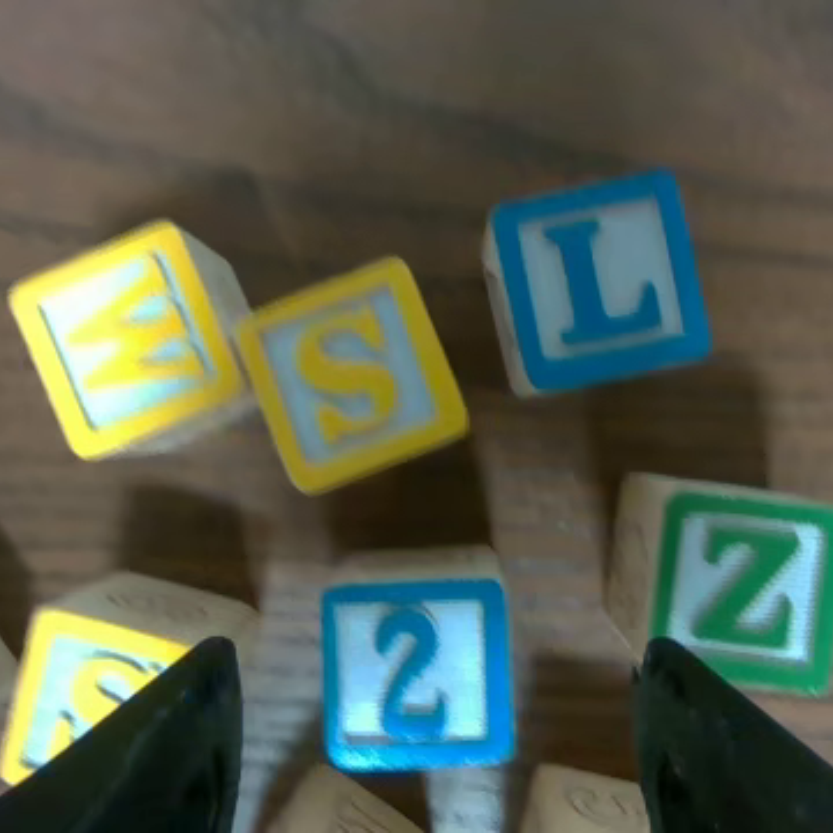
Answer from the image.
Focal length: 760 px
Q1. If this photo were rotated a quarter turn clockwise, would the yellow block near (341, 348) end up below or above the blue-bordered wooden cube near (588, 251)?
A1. above

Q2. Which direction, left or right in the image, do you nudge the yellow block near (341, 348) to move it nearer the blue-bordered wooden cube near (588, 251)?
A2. right

